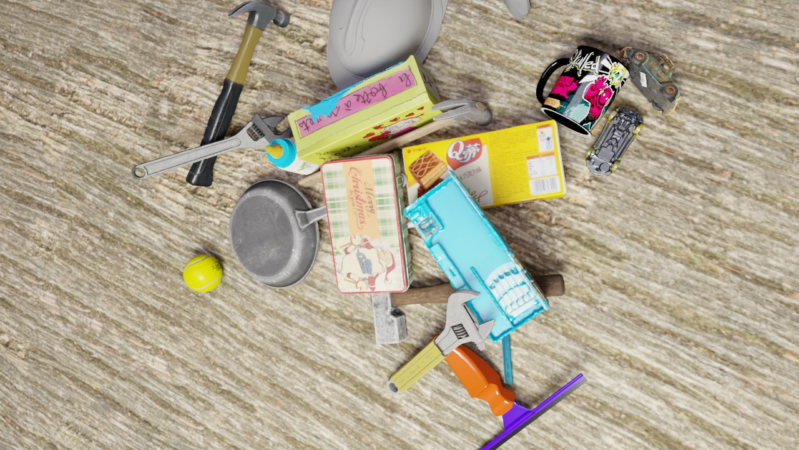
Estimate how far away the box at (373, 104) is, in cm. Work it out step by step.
Edges: (295, 148), (434, 82)
True span ≈ 23.7 cm
Span in pixels = √((434 - 295)² + (148 - 82)²) = 154 px
Focal length ≈ 570 px
Distance = focal length · true span / span in pixels = 570 · 23.7 / 154 = 87.7 cm
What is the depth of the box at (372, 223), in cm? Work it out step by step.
Edges: (359, 157), (374, 292)
True span ≈ 20.2 cm
Span in pixels = √((374 - 359)² + (292 - 157)²) = 136 px
Distance = focal length · true span / span in pixels = 570 · 20.2 / 136 = 84.7 cm
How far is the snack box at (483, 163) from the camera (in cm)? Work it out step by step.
Edges: (405, 180), (562, 157)
True span ≈ 23.8 cm
Span in pixels = √((562 - 405)² + (180 - 157)²) = 159 px
Distance = focal length · true span / span in pixels = 570 · 23.8 / 159 = 85.3 cm
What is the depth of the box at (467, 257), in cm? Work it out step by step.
Edges: (428, 191), (523, 324)
True span ≈ 21.9 cm
Span in pixels = √((523 - 428)² + (324 - 191)²) = 163 px
Distance = focal length · true span / span in pixels = 570 · 21.9 / 163 = 76.6 cm
